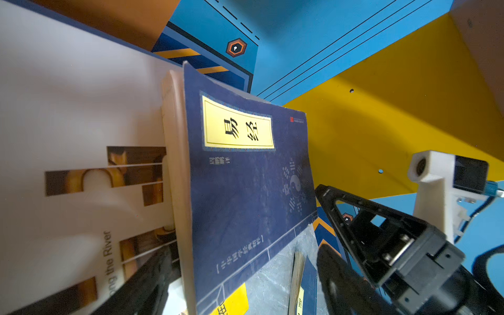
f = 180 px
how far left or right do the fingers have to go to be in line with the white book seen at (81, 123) Should be 9.0 centimeters left.
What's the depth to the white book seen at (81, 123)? About 9.8 centimeters.
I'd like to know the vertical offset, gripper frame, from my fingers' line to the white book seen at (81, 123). 5.8 centimeters up in the wrist view.
